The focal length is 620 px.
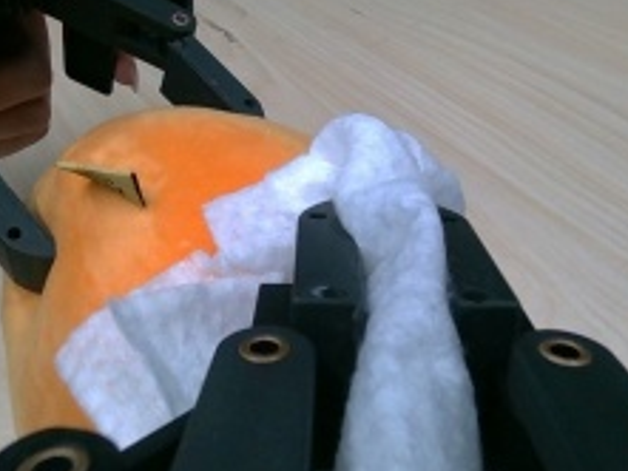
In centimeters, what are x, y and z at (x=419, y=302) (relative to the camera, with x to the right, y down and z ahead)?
(1.3, 0.8, 7.9)

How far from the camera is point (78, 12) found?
0.189m

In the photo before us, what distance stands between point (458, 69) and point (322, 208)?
27.0 centimetres

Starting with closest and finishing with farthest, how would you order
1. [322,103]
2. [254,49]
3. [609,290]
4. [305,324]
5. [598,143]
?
[305,324] → [609,290] → [598,143] → [322,103] → [254,49]

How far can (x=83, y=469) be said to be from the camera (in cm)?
5.7

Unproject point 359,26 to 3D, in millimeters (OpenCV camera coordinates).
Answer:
(30, -136, 396)

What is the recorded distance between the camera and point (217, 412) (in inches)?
2.41

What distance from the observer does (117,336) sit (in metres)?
0.108

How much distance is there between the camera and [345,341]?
0.253ft

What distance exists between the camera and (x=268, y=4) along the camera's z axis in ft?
1.427

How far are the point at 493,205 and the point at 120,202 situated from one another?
180mm

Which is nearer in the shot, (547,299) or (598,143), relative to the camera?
(547,299)

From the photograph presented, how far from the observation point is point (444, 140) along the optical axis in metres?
0.304

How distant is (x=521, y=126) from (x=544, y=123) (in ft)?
0.038

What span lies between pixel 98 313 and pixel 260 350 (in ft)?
0.167

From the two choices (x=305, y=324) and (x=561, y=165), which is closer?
(x=305, y=324)

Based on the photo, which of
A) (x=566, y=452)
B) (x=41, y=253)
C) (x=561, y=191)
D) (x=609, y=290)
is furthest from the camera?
(x=561, y=191)

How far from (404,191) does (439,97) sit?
0.807 feet

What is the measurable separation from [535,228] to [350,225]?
18.0cm

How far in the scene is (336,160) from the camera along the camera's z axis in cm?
12.9

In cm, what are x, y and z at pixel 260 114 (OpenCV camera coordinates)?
(-1.6, -3.6, 18.1)

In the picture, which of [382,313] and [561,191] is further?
[561,191]

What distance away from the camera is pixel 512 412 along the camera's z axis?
0.070m
